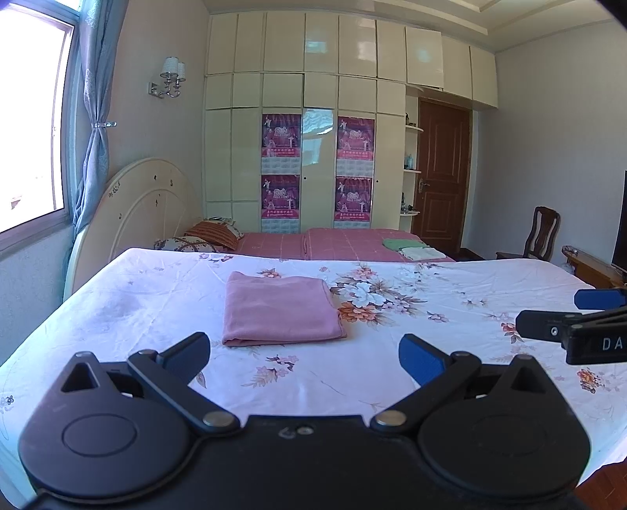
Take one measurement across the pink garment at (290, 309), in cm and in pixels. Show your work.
Physical span ≈ 23.2 cm
Opposite edges: (224, 309), (337, 309)
Apparent span = 337 − 224 = 113 px
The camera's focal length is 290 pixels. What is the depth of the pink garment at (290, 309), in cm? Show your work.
Depth = focal length × physical span ÷ apparent span = 290 × 23.2 ÷ 113 = 59.5 cm
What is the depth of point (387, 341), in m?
0.547
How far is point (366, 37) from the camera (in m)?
2.243
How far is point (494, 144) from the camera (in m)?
2.779
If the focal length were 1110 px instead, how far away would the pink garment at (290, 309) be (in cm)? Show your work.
Depth = focal length × physical span ÷ apparent span = 1110 × 23.2 ÷ 113 = 227.9 cm
